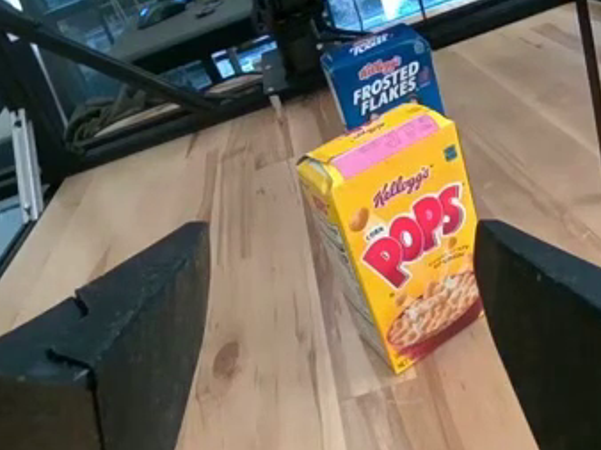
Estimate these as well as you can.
**Question:** Fingertips: closer than 20 cm to the blue box at (x=383, y=82)?
(A) Yes
(B) No
**Answer:** (B)

**Question:** Fingertips: closer than 10 cm to the yellow box at (x=408, y=242)?
(A) Yes
(B) No
**Answer:** (B)

